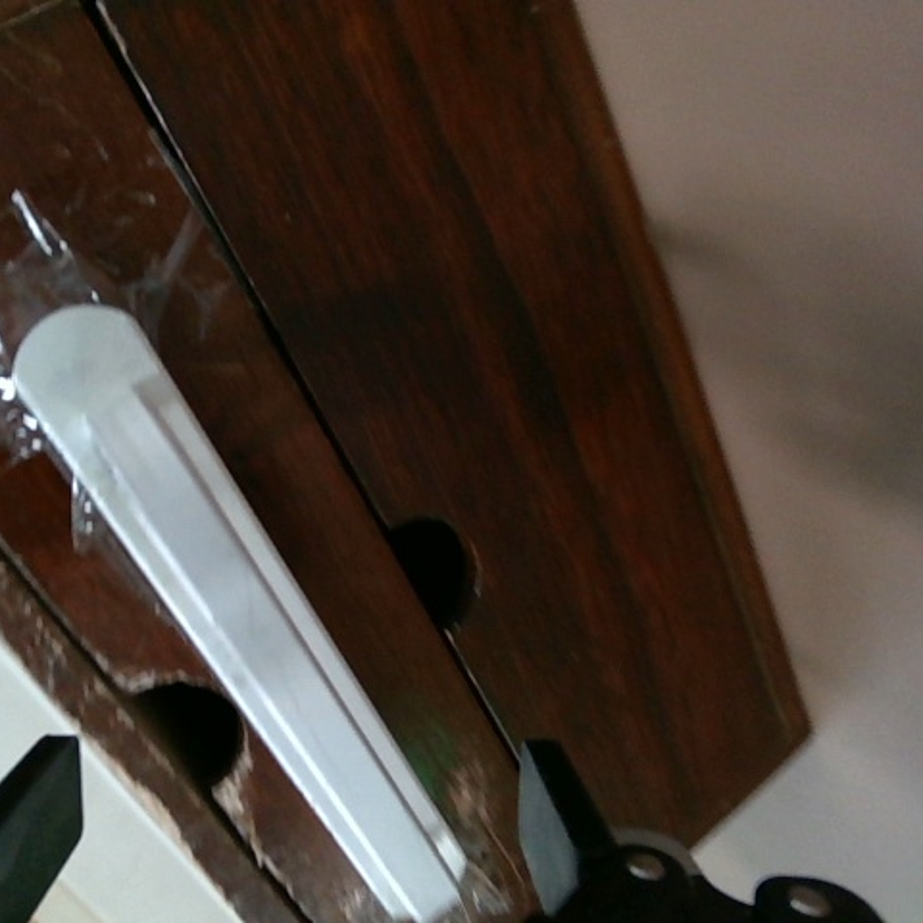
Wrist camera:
> I need to line up with the long white bar handle seen at (97, 385). How far sideways?
Around 1.8 in to the left.
